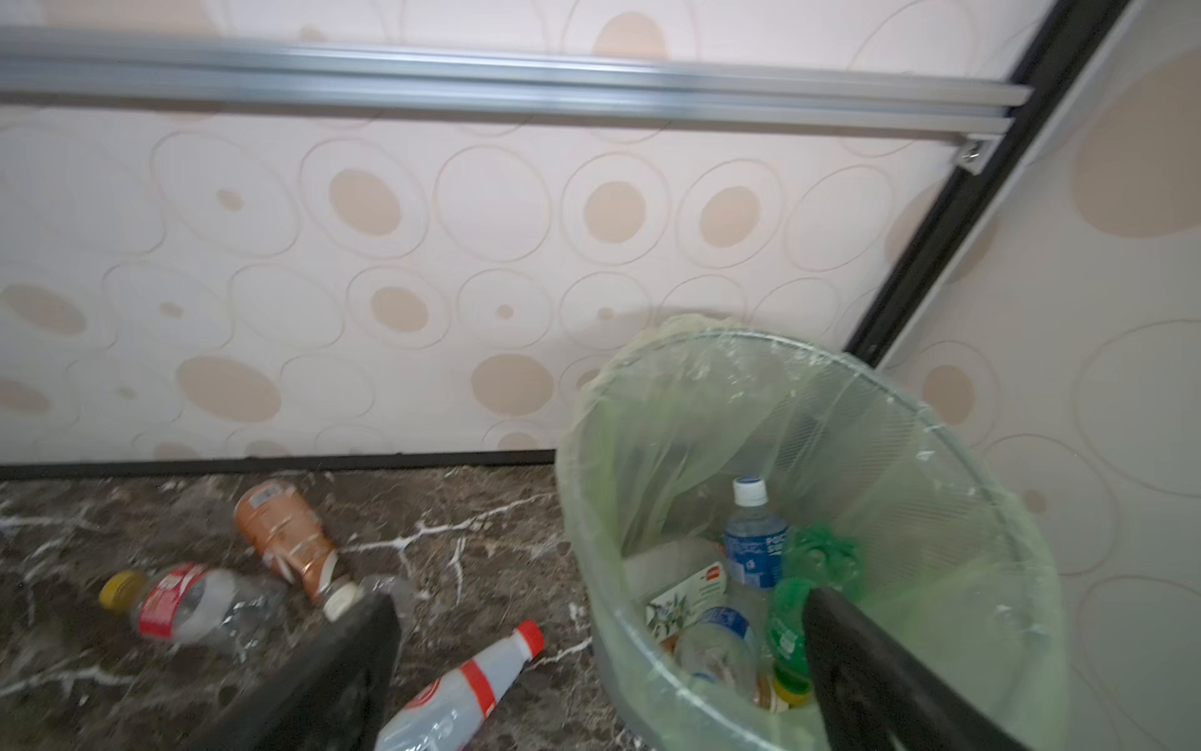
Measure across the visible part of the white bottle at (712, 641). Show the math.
Actual span ≈ 6.2 cm
Opposite edges: (684, 629), (757, 661)
Span in the image = √((757 - 684)² + (661 - 629)²) = 80 px
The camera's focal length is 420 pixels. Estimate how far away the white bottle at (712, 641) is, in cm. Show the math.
Depth = focal length · actual span / span in the image = 420 · 6.2 / 80 = 32.5 cm
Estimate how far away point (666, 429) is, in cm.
36.6
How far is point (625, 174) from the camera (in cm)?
37.3
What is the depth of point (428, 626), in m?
0.44
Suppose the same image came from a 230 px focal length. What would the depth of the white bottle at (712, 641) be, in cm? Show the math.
Depth = focal length · actual span / span in the image = 230 · 6.2 / 80 = 17.8 cm
